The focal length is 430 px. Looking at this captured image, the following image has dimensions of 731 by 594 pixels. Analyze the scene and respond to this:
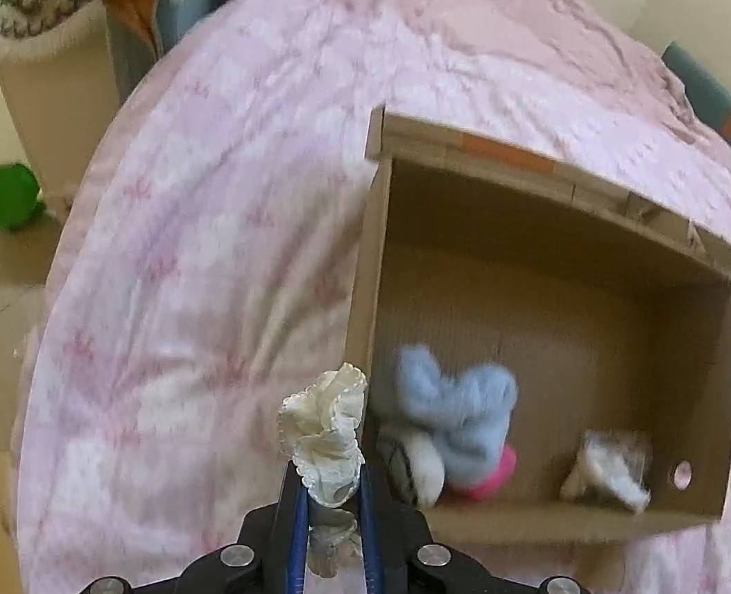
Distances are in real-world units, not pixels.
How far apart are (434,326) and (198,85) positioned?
1.043ft

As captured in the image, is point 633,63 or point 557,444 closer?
point 557,444

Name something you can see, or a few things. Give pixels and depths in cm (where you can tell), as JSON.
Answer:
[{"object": "pink duvet", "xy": [213, 276], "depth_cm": 30.9}, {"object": "cream frilly scrunchie", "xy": [324, 430], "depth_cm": 10.5}, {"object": "cardboard box", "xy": [379, 276]}]

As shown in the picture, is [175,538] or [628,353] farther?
[628,353]

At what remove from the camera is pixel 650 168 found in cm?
65.8

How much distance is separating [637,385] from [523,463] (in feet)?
0.452

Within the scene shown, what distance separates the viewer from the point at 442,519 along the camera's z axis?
0.200 meters

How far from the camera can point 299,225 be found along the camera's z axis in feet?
1.167

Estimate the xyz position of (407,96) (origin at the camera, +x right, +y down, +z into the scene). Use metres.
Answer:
(0.061, -0.279, 0.546)

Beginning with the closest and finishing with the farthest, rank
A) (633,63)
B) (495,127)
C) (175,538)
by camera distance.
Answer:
(175,538), (495,127), (633,63)

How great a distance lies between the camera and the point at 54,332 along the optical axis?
249mm

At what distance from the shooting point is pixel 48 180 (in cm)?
74.6

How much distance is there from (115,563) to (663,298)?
46.1 cm

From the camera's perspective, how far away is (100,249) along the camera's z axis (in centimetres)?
27.8

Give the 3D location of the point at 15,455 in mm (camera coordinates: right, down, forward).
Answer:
(-247, 102, 211)

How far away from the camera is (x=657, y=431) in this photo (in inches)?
11.67

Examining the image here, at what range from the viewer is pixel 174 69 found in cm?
36.2

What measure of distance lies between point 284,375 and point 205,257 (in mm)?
113
